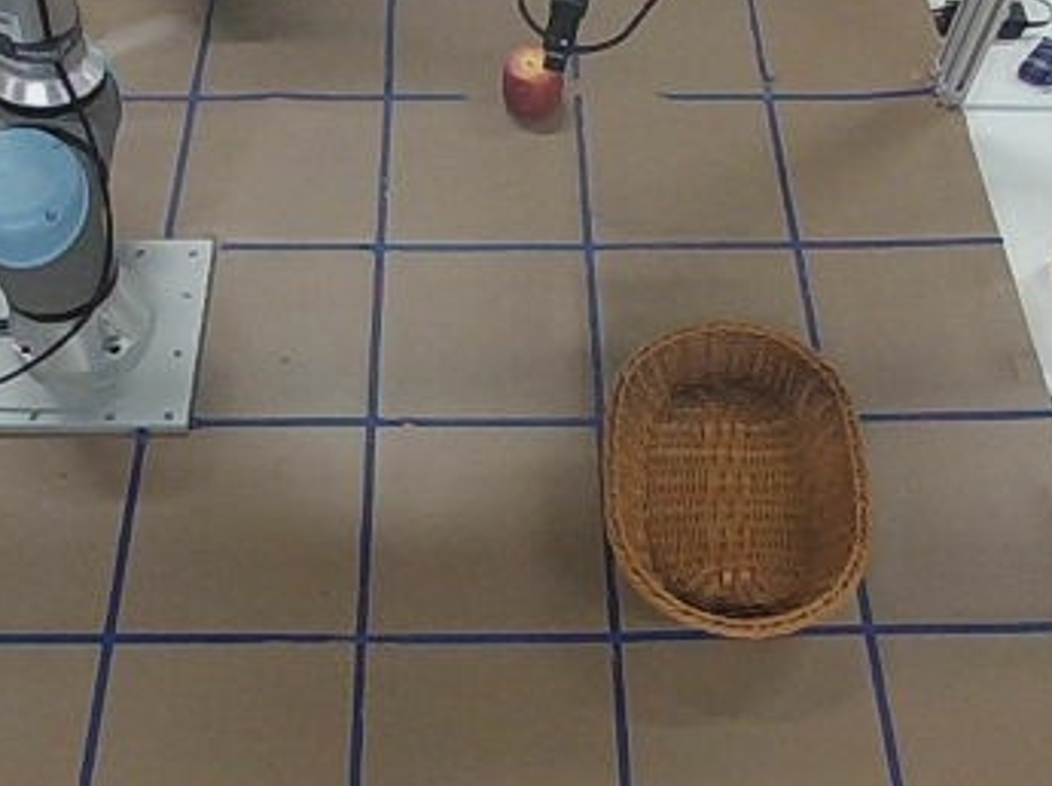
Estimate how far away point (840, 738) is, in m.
1.010
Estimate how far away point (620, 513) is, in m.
1.060
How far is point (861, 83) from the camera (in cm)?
142.7
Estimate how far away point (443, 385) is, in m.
1.202
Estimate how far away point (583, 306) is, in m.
1.258
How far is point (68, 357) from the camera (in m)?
1.164
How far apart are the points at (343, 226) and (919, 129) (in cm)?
71.8
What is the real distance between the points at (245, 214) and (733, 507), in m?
0.660
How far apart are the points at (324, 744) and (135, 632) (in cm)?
21.6
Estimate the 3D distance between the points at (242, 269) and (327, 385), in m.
0.197
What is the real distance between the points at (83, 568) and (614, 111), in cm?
83.8
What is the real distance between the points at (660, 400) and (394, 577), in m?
0.333
